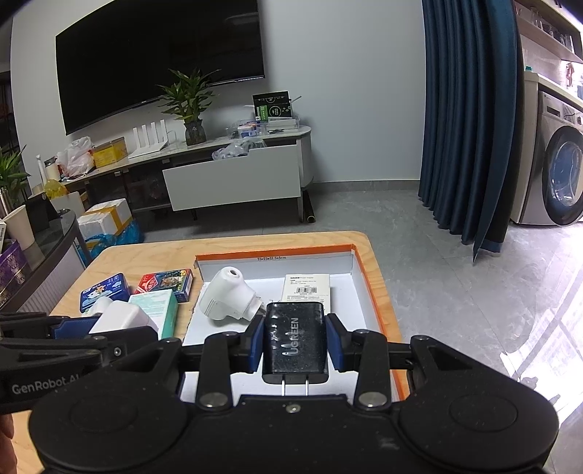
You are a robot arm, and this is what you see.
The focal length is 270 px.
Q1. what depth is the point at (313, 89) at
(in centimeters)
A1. 130.3 cm.

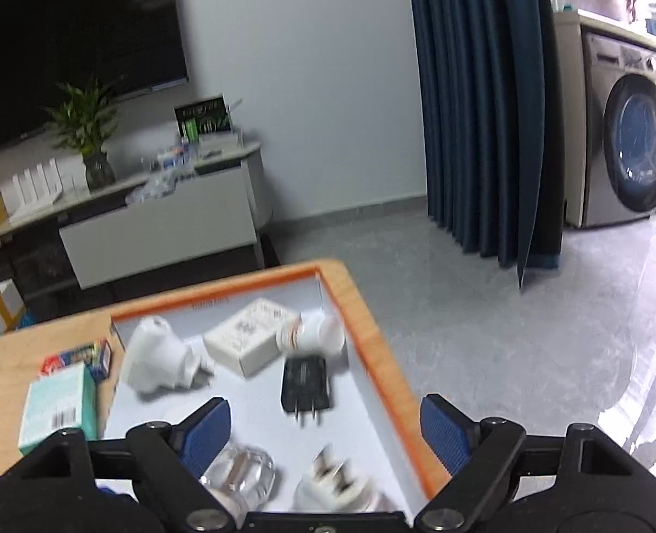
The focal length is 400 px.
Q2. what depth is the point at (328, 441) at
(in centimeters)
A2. 26.5 cm.

